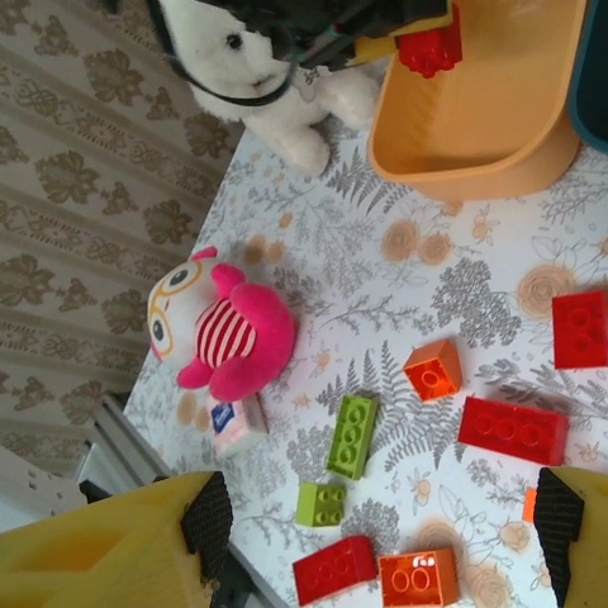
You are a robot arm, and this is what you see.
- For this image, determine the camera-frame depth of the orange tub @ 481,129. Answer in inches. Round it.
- Roughly 16 in
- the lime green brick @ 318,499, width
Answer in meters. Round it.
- Roughly 0.04 m
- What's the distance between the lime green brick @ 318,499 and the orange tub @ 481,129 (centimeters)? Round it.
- Roughly 33 cm
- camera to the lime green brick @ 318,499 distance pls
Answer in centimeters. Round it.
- Roughly 38 cm
